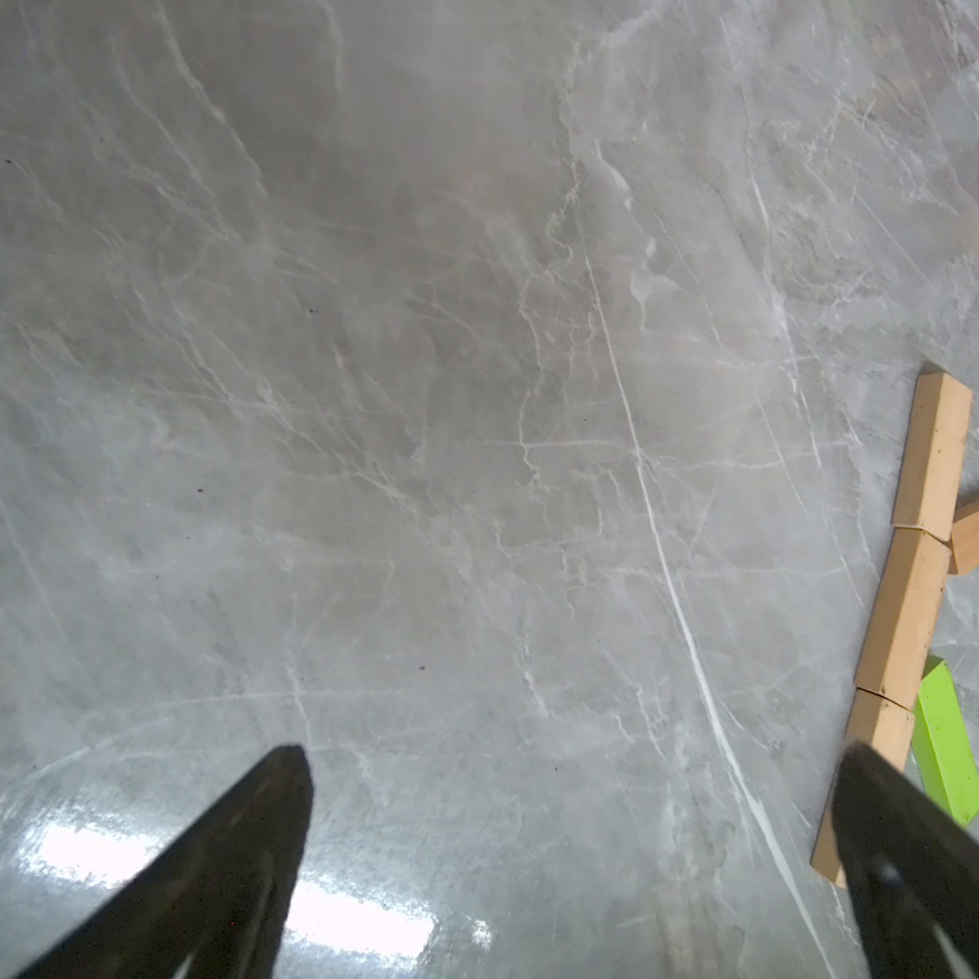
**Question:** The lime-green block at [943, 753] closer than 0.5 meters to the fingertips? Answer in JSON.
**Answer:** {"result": true}

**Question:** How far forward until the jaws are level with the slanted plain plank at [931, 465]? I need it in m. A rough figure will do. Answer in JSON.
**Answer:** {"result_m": 0.19}

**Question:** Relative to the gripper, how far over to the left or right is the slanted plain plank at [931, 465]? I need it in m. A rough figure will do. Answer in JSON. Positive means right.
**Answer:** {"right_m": 0.18}

